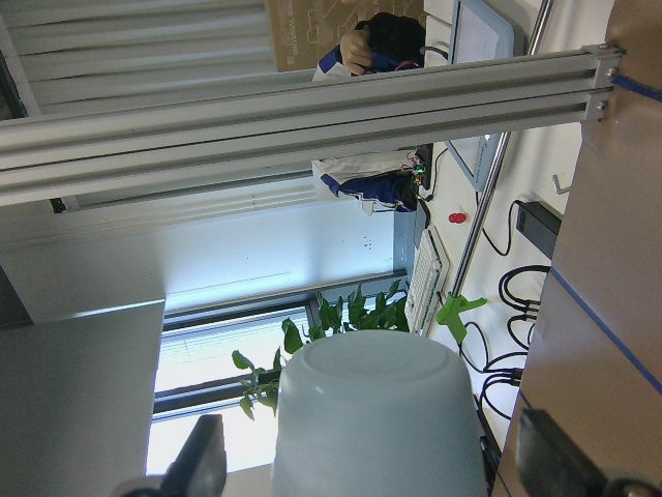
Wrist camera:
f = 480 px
Question: How far off is the cup from the hand's fingertips, in inches?
Answer: 1.9

